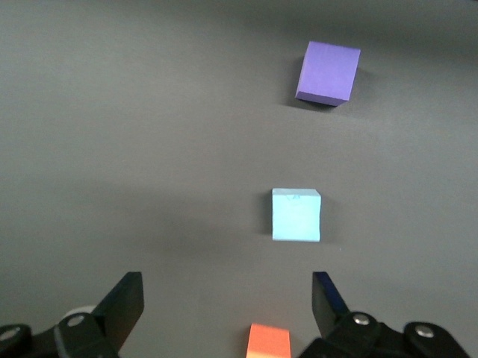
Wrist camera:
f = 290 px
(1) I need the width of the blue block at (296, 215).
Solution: It measures about 6.3 centimeters.
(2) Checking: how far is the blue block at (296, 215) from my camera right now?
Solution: About 38.6 centimeters from the camera.
